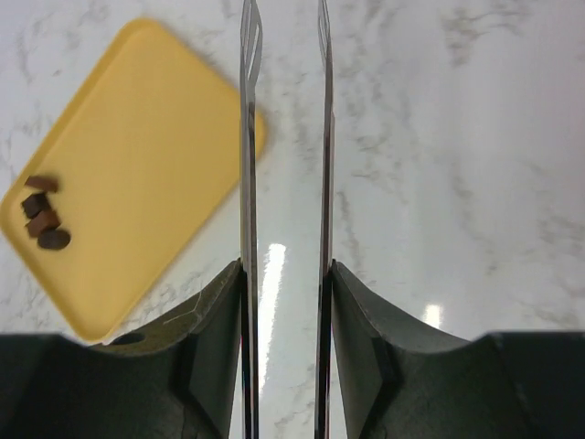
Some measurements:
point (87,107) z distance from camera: 16.1 inches
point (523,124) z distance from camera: 11.1 inches
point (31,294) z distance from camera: 16.6 inches
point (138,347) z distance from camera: 2.5 inches
